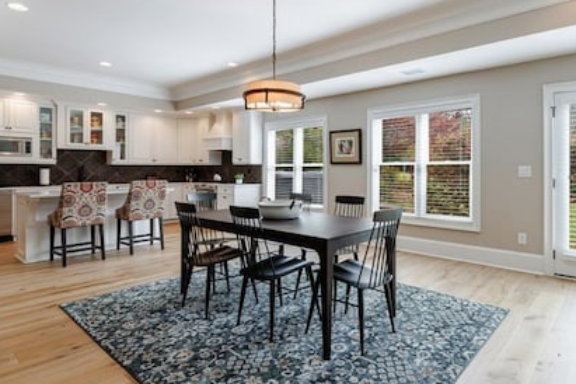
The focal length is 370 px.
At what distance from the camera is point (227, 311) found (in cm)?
318

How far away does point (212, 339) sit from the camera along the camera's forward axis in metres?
2.70

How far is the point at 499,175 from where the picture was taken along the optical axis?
13.3 ft

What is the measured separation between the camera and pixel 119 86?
6936mm

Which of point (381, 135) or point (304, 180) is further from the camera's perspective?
point (304, 180)

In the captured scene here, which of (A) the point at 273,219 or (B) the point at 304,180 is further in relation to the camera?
(B) the point at 304,180

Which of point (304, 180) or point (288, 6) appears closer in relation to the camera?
point (288, 6)

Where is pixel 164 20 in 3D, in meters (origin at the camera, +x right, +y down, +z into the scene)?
(-1.29, -1.84, 4.03)

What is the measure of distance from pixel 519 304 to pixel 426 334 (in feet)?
3.56

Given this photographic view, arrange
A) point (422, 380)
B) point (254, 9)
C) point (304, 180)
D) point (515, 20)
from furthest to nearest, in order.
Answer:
point (304, 180) > point (254, 9) > point (515, 20) > point (422, 380)

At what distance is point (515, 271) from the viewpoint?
12.8 ft

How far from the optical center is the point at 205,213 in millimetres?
3635

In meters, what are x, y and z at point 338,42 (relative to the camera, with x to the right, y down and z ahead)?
(0.63, -1.83, 4.38)

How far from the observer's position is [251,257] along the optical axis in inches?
114

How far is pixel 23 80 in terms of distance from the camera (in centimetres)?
605

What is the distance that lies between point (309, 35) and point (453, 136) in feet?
7.26

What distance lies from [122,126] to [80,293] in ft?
13.8

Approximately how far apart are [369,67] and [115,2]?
8.76 ft

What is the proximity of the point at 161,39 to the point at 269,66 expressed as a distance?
1.47 m

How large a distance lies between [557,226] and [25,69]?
24.6ft

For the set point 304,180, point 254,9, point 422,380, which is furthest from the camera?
point 304,180

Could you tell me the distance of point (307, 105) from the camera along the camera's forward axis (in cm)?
623

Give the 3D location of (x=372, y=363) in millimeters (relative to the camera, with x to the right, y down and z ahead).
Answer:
(521, 1031, 2251)
